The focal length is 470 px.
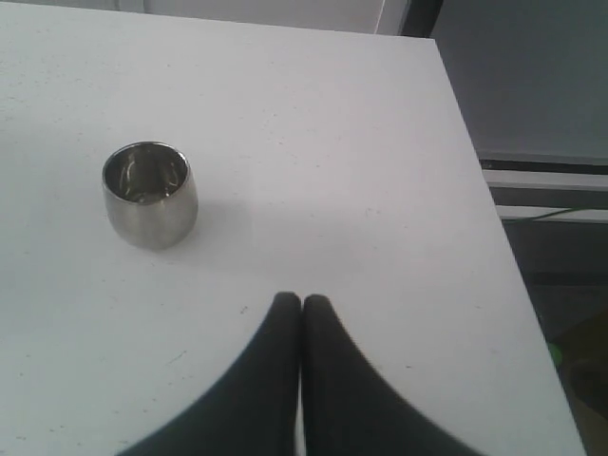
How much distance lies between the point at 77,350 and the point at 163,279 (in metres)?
0.083

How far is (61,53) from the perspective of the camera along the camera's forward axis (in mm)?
573

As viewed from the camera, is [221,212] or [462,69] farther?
[462,69]

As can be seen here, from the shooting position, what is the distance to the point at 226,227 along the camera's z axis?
1.460 feet

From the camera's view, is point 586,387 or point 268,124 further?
point 586,387

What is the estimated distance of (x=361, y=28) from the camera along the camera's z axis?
1.091m

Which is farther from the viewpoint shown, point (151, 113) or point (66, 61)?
point (66, 61)

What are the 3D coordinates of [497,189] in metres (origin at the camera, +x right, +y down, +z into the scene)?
(0.586, -0.057, 1.419)

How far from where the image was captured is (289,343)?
0.093 meters

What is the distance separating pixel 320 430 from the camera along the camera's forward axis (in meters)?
0.066

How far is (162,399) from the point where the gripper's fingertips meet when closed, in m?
0.272

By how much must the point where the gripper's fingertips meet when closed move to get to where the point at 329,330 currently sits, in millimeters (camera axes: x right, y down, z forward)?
(6, -6, -22)

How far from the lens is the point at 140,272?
40.8 cm

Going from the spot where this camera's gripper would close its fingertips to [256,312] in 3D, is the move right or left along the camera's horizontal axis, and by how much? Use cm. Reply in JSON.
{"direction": "left", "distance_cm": 3.9}

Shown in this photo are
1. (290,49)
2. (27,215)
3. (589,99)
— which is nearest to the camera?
(27,215)

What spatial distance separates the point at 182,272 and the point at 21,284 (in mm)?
129

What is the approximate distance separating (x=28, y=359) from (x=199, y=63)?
1.267 ft

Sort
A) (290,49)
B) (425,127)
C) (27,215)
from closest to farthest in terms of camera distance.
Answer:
1. (27,215)
2. (425,127)
3. (290,49)

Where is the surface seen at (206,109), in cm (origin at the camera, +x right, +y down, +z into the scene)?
(-11.1, -11.4, 54.1)

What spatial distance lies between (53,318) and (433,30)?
0.938 meters

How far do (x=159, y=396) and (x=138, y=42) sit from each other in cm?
44.5

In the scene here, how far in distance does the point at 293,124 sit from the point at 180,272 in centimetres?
22.1

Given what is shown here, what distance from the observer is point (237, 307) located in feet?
1.301

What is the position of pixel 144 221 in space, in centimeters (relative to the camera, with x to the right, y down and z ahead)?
(-12.6, 1.1, 37.4)

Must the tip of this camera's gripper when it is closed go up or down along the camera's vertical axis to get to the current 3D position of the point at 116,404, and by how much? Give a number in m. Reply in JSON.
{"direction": "down", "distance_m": 0.110}

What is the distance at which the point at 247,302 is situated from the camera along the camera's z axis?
0.400m

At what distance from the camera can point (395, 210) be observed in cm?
47.9
